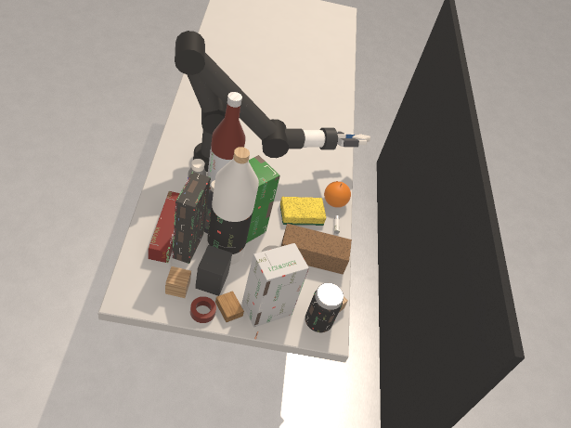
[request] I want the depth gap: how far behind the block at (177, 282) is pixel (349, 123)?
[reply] 0.52 m
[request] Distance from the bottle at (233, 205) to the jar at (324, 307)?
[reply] 0.28 m
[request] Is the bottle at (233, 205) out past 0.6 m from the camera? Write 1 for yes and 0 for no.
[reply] 1
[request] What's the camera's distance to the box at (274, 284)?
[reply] 1.13 m
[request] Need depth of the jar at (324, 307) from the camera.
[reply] 1.19 m
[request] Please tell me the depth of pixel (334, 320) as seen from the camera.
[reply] 1.25 m
